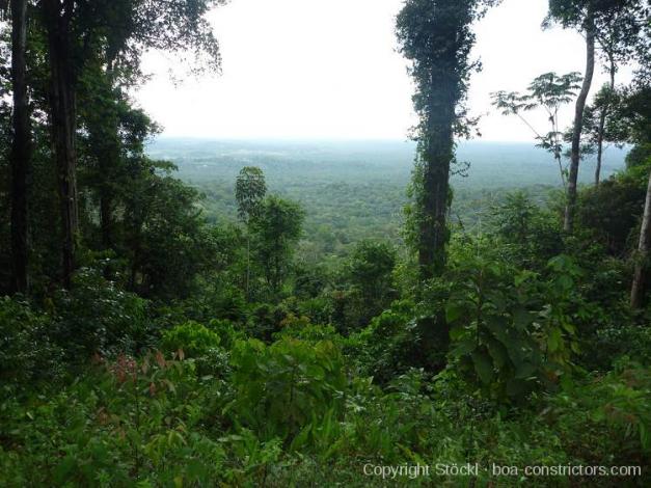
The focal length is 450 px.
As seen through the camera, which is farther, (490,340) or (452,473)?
(490,340)

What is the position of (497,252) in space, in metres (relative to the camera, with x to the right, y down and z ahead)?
(3.83, 0.20, 9.97)

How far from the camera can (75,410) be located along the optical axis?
322 cm

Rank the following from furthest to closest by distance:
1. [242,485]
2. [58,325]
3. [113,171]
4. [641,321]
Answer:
[113,171], [641,321], [58,325], [242,485]

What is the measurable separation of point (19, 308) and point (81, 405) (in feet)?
8.35

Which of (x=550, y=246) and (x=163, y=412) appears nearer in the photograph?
(x=163, y=412)

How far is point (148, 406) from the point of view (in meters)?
3.42

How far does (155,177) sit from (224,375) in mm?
11805

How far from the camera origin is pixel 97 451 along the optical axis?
7.48ft

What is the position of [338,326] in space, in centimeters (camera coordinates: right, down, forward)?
(38, 233, 1263)

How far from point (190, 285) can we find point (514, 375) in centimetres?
1416

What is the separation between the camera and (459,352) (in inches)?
118

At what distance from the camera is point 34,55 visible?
10.5 metres

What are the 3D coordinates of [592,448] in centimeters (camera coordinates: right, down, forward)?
(156, 119, 262)

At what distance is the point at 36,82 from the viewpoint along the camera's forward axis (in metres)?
10.4

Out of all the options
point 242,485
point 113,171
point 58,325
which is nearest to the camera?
point 242,485

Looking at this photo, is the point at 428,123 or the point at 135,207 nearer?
the point at 428,123

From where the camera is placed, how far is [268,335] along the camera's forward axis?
12.2m

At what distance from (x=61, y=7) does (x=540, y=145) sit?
13.3 m

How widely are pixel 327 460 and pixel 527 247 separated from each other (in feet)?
29.2

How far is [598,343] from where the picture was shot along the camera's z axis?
5.09m

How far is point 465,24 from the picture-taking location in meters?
10.8

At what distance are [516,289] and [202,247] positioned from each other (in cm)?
1360
